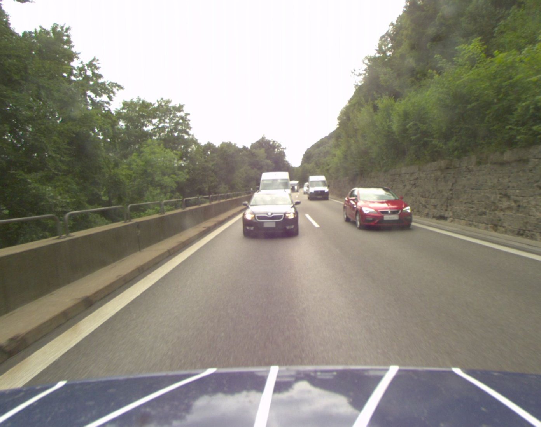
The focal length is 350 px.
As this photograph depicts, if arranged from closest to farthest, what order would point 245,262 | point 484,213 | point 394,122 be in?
1. point 245,262
2. point 484,213
3. point 394,122

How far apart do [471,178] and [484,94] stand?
269cm

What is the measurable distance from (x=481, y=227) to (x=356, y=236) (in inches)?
145

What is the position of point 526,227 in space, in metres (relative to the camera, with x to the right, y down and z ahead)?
(6.26, 0.32, 8.60)

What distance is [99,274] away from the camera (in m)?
6.59

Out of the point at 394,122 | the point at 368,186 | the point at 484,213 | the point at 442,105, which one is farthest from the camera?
the point at 368,186

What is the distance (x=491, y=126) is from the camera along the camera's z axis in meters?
10.1

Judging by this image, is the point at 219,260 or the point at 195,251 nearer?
the point at 219,260

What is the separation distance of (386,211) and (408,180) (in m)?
5.22

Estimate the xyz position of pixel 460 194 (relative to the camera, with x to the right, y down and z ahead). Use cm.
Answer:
(656, -66, 1207)

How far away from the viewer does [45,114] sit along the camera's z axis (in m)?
13.0

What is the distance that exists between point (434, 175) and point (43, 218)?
15.6 meters

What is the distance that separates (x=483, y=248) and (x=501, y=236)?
1326 mm

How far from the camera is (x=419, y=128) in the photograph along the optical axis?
620 inches

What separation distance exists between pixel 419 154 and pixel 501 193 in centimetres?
760

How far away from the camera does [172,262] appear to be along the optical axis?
27.5 feet

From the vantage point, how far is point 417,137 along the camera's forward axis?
16468 millimetres

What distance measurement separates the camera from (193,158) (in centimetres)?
4442

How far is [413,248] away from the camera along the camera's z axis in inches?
349

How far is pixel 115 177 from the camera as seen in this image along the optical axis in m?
26.6

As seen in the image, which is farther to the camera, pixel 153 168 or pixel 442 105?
pixel 153 168

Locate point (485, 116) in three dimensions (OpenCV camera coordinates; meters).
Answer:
(6.36, -2.88, 10.22)

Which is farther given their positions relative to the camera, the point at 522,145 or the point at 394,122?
the point at 394,122
